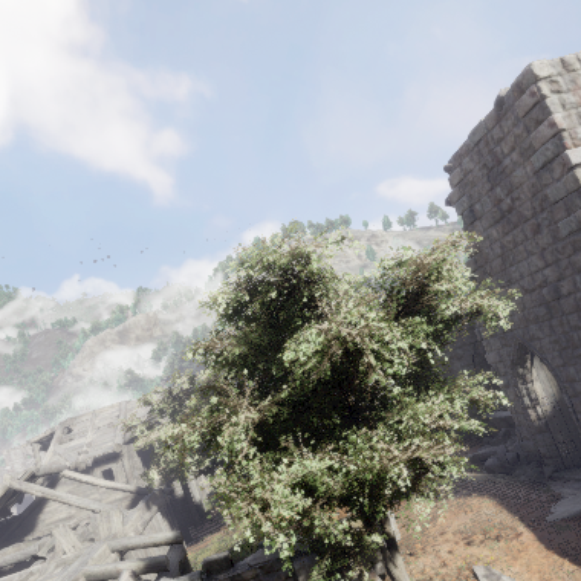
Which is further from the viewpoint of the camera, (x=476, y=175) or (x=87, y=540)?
(x=87, y=540)

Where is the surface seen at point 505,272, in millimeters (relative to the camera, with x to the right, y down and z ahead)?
(5936, -361, 14190)

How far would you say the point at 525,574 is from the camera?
9.52 meters

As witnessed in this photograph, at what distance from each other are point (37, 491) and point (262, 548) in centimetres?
1583

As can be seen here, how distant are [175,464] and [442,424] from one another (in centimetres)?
1605

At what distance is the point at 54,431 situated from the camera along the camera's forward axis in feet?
105

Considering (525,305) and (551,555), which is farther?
(525,305)

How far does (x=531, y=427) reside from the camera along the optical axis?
1472 centimetres

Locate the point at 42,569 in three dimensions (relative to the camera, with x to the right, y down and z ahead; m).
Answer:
(-7.97, 8.96, 14.22)

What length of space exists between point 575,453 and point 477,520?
4620mm

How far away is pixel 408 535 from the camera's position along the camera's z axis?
1214cm

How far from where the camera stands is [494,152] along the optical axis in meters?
13.4

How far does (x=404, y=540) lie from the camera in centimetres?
1192

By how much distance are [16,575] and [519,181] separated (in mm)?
18732

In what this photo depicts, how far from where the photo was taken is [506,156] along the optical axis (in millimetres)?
13011

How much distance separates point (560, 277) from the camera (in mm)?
12257

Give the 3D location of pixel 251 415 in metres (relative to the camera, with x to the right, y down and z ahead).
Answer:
(-0.60, 1.90, 7.10)

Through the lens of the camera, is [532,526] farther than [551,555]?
Yes

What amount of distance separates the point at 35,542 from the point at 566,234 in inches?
929

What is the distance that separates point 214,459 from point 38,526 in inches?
388

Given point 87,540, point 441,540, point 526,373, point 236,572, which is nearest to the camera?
point 236,572

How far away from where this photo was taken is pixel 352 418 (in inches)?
332

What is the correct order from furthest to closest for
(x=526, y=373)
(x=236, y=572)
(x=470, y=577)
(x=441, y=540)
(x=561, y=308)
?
(x=526, y=373) > (x=561, y=308) > (x=441, y=540) > (x=470, y=577) > (x=236, y=572)
